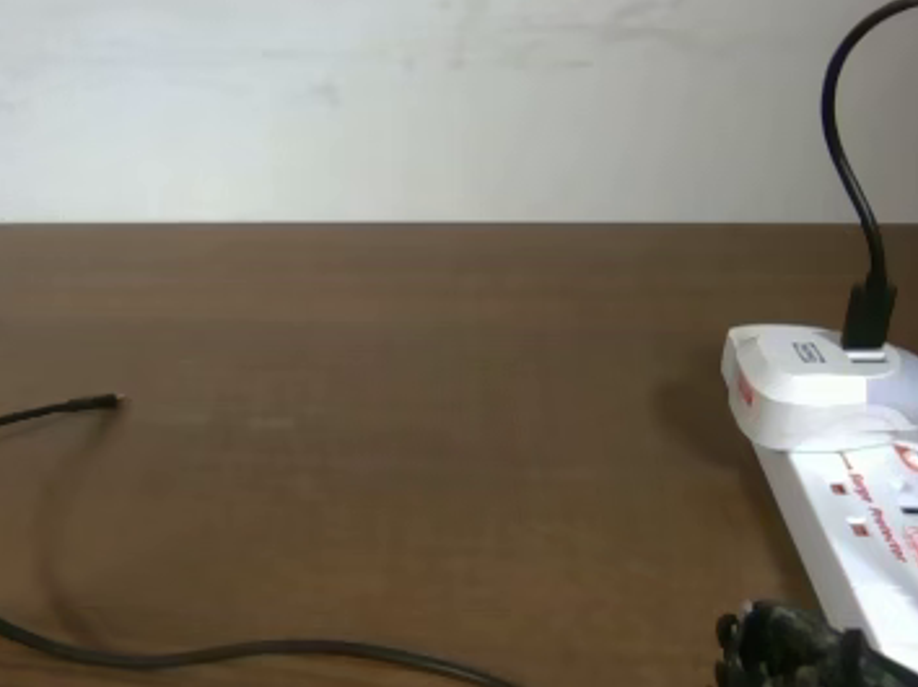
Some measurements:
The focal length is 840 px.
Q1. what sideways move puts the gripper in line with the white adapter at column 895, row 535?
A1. 19.9 centimeters right.

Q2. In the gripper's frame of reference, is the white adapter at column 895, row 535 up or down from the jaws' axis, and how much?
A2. 12.1 centimeters down.

